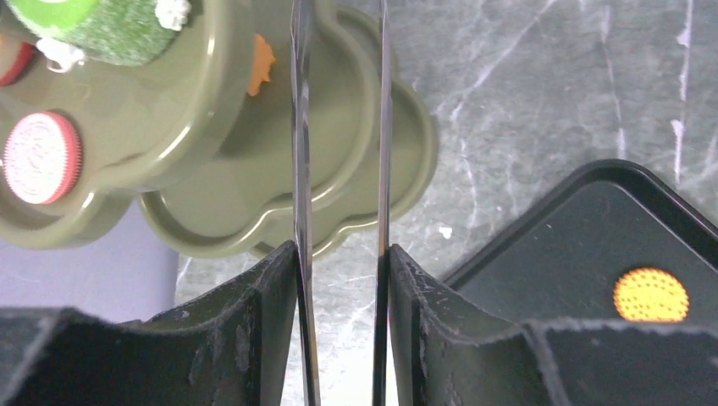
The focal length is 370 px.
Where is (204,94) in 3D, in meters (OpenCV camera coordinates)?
(-0.056, -0.040, 0.133)

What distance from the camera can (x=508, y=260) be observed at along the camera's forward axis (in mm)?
332

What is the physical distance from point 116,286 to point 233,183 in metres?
0.247

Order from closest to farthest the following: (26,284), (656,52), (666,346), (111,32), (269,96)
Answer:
(666,346) < (111,32) < (269,96) < (656,52) < (26,284)

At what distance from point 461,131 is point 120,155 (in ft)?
0.937

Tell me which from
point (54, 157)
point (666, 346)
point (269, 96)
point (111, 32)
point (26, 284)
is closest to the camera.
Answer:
point (666, 346)

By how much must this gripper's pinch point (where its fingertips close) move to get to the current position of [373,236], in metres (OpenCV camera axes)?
(0.022, 0.014, 0.226)

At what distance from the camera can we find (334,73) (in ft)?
0.809

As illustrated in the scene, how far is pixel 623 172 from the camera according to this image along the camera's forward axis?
29.1cm

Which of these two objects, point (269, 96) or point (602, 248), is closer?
point (269, 96)

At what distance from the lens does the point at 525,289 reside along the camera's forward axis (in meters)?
0.326

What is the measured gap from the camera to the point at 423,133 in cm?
34.9

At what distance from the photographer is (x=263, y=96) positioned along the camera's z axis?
0.874 ft

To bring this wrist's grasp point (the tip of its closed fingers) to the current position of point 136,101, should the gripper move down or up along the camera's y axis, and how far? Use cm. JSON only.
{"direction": "up", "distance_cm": 6.3}

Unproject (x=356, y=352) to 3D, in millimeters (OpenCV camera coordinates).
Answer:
(-2, 151, 375)

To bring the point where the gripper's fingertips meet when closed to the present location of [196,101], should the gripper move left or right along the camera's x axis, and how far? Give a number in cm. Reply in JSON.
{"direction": "left", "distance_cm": 5.3}

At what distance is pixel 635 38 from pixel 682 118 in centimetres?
7.8

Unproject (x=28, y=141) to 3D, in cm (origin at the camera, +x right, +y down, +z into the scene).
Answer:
(-15.9, -3.1, 17.5)

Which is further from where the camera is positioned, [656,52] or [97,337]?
[656,52]

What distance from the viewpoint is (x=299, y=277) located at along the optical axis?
143 millimetres

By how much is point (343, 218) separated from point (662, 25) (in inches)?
12.78

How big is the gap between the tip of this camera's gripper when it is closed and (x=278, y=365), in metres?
0.051

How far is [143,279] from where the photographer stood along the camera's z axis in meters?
0.440

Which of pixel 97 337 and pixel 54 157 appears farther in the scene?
pixel 54 157

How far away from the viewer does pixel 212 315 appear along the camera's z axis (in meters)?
0.076

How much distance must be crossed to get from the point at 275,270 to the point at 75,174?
128 mm

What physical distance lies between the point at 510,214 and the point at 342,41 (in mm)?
212
